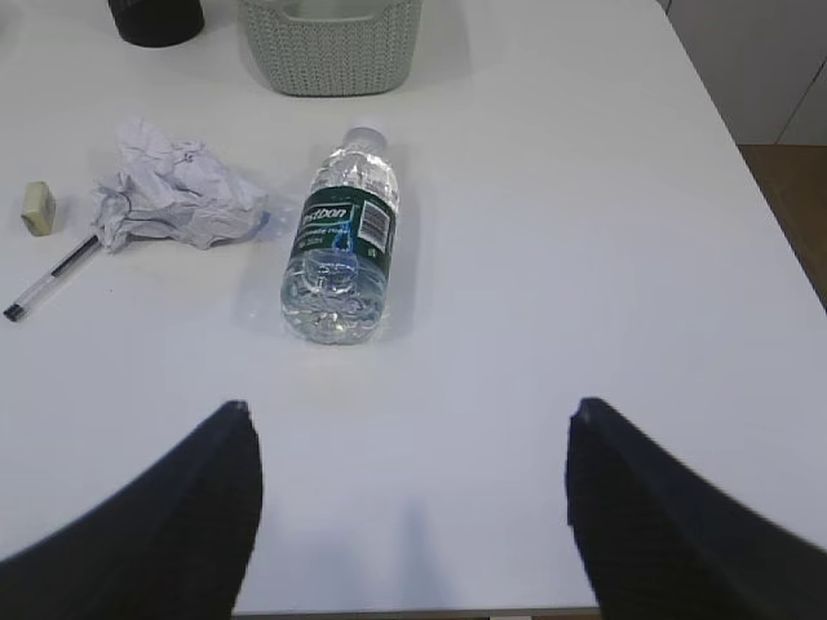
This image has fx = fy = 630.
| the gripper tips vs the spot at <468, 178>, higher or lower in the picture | lower |
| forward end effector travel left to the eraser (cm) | 32.4 |
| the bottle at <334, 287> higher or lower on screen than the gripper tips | higher |
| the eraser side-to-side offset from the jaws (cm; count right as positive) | -24.5 |
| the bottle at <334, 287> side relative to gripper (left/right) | left |
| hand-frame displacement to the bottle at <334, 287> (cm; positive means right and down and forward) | (-3.9, 7.6, 22.7) |
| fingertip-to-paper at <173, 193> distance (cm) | 33.0 |
